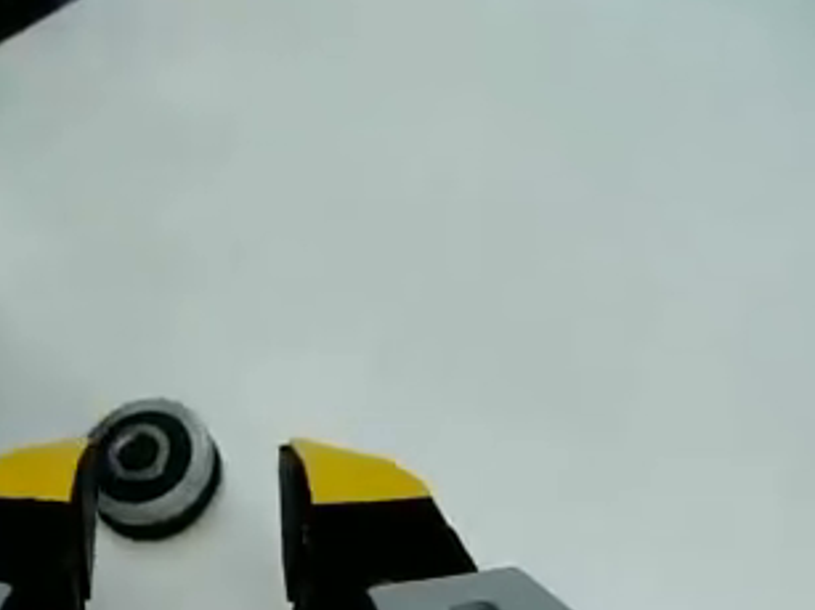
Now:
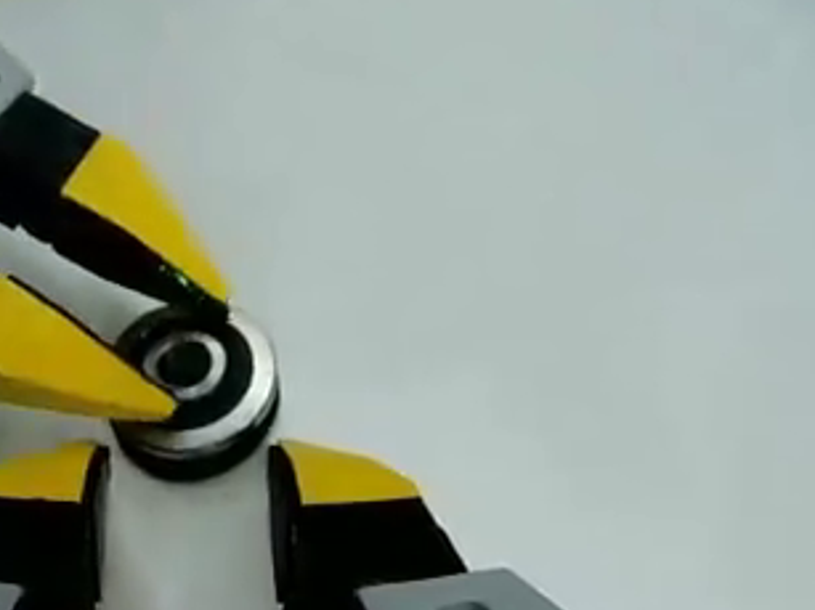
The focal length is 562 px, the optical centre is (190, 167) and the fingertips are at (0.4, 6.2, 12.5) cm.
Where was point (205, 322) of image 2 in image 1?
[154, 418]
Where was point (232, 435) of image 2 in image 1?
[184, 503]
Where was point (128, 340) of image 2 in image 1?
[93, 438]
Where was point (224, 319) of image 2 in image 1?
[167, 408]
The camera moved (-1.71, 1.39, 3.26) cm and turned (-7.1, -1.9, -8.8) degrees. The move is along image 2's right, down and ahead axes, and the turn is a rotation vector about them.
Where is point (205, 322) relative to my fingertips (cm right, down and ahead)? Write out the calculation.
In image 1: (154, 418)
Lens distortion: too large to triangulate
Depth ≈ 13.1 cm
Right of the camera = (x - centre x) * depth / focal length = (205 - 190) * 13.1 / 562 = 0.3 cm
Down from the camera = (y - centre y) * depth / focal length = (322 - 167) * 13.1 / 562 = 3.6 cm
From the fingertips = (right, down, depth) - fingertips = (0.3, 3.6, 13.1) - (0.4, 6.2, 12.5) = (-0.1, -2.6, 0.6) cm
Between the fingers? no
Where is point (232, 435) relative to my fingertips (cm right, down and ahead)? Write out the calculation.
In image 1: (184, 503)
Lens distortion: too large to triangulate
Depth ≈ 11.1 cm
Right of the camera ≈ 0.9 cm
Down from the camera ≈ 5.8 cm
From the fingertips = (right, down, depth) - fingertips = (0.9, 5.8, 11.1) - (0.4, 6.2, 12.5) = (0.5, -0.4, -1.4) cm
Between the fingers? yes
